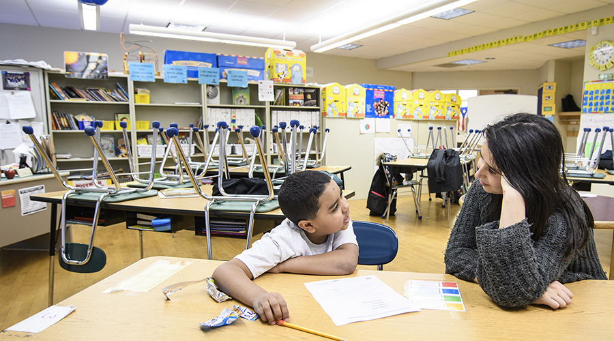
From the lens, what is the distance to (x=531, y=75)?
9.10 metres

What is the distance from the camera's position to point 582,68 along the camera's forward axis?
25.9ft

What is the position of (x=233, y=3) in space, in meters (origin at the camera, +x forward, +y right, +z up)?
(5.11, -1.04, 2.37)

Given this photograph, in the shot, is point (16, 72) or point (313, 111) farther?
point (313, 111)

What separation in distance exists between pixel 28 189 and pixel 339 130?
3.83 m

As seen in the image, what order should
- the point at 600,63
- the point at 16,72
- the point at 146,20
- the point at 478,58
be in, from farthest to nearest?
the point at 478,58 → the point at 146,20 → the point at 600,63 → the point at 16,72

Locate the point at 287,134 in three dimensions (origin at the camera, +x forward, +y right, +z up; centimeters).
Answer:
(553, -30, 55)

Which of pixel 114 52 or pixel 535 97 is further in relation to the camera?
pixel 114 52

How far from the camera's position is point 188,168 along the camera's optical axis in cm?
149

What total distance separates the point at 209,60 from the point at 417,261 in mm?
3659

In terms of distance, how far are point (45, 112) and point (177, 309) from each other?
171 inches

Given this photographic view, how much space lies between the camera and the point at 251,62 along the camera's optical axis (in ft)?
16.5

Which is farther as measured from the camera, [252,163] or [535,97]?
[535,97]

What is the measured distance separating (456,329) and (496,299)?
142 mm

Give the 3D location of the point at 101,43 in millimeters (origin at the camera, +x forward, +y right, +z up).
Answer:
(6492, -3697, 2275)

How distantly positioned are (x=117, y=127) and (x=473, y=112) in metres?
5.51

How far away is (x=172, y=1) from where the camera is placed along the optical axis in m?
4.98

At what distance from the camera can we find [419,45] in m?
7.51

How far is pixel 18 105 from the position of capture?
12.9ft

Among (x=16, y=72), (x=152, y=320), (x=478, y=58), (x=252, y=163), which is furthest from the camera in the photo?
(x=478, y=58)

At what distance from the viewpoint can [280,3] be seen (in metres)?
5.14

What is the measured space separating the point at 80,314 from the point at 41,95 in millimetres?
4265

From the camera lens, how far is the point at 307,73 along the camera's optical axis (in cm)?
835
